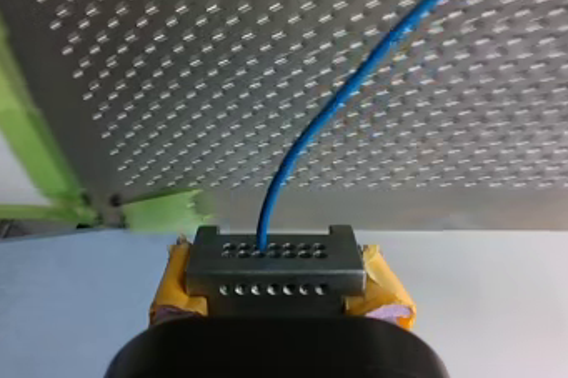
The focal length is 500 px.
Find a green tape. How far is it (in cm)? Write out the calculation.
Position in the image: (165, 213)
Edges: (125, 221), (201, 209)
Size in the image = sqrt((201 - 125)**2 + (221 - 209)**2) = 77 px
Real size ~ 7.7 cm
Depth = focal length * real size / size in the image = 500 * 7.7 / 77 = 50.0 cm
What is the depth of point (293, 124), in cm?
39.1
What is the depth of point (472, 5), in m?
0.308
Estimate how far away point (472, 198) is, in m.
0.442
